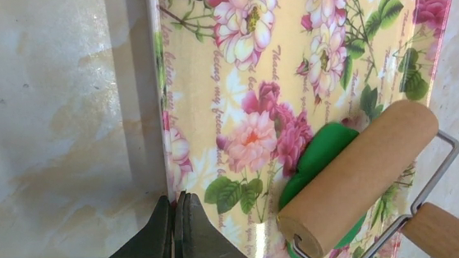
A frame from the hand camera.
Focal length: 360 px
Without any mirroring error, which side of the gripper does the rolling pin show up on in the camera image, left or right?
right
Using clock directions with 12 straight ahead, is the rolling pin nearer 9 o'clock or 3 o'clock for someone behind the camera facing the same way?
3 o'clock
